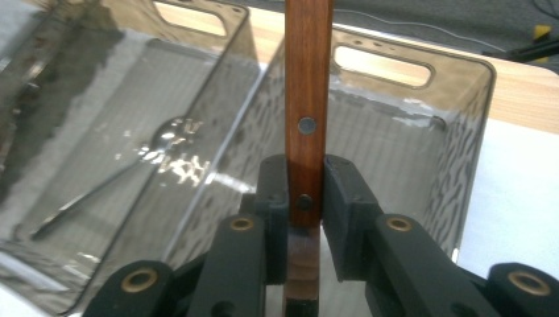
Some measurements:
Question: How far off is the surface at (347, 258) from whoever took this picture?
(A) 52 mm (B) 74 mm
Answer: (B) 74 mm

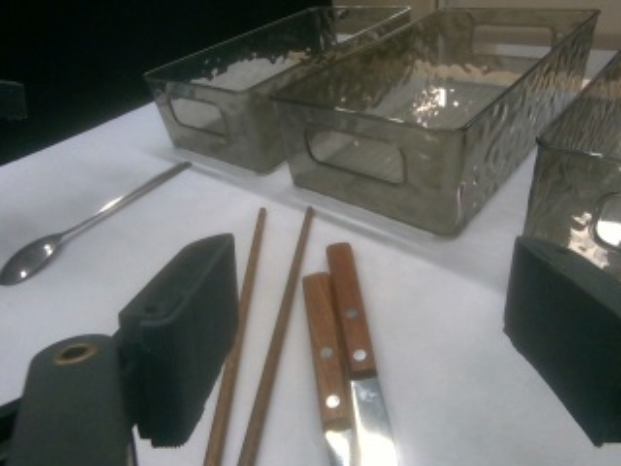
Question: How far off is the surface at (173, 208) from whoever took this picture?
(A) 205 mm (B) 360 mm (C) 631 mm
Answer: (B) 360 mm

